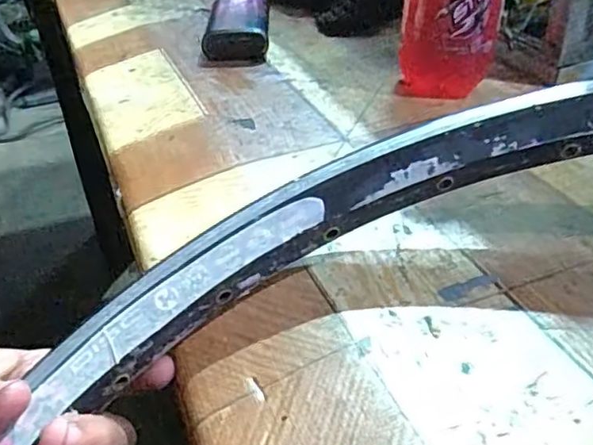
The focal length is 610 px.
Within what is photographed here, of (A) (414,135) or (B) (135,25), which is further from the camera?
(B) (135,25)

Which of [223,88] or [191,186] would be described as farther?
[223,88]

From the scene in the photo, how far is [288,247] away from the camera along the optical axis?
0.734 ft

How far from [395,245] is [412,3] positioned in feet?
0.548

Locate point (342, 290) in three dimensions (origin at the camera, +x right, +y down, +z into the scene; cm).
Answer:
(1.8, 2.6, 23.4)

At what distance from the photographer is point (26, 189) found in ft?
6.424

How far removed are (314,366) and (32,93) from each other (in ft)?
8.258

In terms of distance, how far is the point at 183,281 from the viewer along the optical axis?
21.4 centimetres

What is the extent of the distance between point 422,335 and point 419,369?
16mm

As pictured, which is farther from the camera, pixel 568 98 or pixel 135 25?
pixel 135 25

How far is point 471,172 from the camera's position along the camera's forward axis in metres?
0.232

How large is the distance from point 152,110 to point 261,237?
0.190 metres

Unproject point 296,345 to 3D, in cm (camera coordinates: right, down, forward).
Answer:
(0.0, 4.4, 21.6)

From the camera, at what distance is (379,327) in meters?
0.219

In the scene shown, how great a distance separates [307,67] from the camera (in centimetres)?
41.8

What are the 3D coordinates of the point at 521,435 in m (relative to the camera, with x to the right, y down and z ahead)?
(0.066, 0.062, 0.183)

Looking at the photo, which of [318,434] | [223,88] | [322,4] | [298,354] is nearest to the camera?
[318,434]

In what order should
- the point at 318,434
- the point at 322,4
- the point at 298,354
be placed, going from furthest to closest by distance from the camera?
the point at 322,4 > the point at 298,354 > the point at 318,434

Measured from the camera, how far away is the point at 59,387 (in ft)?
0.652

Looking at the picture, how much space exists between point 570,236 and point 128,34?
0.385 meters

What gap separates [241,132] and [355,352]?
170mm

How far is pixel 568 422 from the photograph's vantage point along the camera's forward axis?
187 millimetres

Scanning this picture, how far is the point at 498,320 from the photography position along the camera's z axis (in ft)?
0.724
